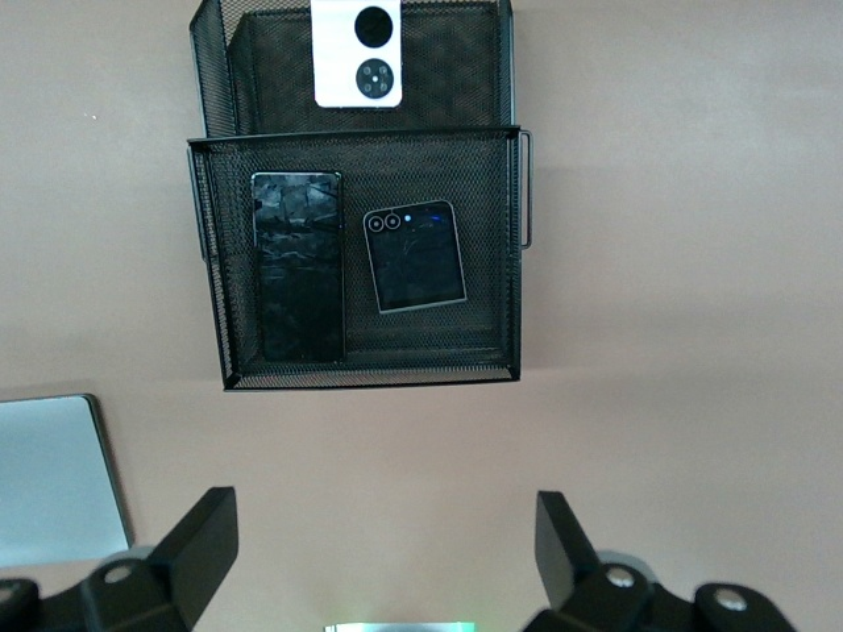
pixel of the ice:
no ice in view
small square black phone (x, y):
column 415, row 257
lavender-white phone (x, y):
column 357, row 54
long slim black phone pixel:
column 299, row 267
